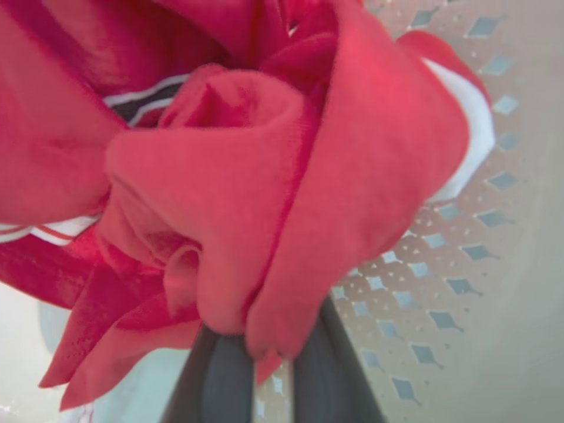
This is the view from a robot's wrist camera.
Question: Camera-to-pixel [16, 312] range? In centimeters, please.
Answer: 14.8cm

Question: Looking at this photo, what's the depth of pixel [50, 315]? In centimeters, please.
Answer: 15.4cm

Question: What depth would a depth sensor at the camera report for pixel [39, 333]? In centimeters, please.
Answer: 15.2cm

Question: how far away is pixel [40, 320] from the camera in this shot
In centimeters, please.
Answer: 15.2cm

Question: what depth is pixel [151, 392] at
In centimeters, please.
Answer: 16.0cm

